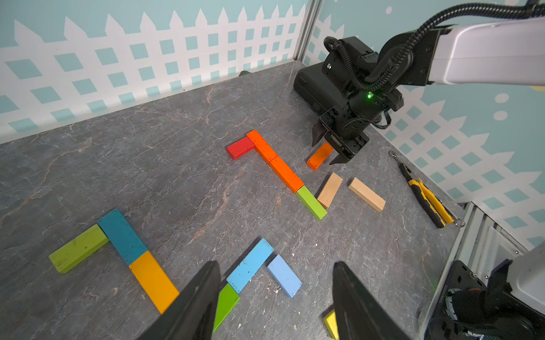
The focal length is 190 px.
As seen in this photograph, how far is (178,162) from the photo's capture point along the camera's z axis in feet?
1.317

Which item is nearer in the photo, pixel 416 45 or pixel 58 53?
pixel 416 45

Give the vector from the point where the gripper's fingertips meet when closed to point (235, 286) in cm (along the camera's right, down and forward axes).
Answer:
(-6.3, 13.0, 20.5)

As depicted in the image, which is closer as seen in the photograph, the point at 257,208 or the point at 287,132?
the point at 257,208

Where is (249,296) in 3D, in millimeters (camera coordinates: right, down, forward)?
(-42, 201, 309)

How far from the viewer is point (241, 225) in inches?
14.36

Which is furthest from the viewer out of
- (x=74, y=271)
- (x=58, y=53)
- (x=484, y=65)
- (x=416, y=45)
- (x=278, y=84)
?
(x=278, y=84)

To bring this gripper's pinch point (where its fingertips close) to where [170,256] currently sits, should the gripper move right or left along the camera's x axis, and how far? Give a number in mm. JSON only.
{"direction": "left", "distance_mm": 171}

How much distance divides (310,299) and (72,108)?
0.603 meters

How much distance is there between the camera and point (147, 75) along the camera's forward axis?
1.525 ft

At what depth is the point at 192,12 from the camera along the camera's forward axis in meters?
0.434

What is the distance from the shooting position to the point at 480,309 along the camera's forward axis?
0.319 meters

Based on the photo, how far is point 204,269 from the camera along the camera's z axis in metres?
0.086

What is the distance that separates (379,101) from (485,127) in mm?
374

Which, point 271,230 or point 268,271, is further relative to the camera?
point 271,230

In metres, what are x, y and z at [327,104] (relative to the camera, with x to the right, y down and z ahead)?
(0.154, -0.166, 0.559)

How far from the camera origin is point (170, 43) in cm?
45.0

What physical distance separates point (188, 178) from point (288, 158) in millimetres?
233

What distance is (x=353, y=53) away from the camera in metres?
0.306

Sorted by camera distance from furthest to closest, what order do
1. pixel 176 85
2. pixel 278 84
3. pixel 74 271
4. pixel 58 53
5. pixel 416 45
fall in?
pixel 278 84
pixel 176 85
pixel 58 53
pixel 74 271
pixel 416 45

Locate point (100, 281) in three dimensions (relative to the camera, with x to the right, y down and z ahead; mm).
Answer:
(-255, 160, 277)

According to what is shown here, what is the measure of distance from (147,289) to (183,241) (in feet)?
0.245

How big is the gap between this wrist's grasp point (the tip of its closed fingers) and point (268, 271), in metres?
0.270

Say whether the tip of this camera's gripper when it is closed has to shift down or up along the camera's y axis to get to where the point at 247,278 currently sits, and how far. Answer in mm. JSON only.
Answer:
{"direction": "down", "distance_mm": 124}

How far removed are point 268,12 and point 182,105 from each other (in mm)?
372

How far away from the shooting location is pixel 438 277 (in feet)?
1.323

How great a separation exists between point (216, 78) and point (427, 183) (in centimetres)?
70.2
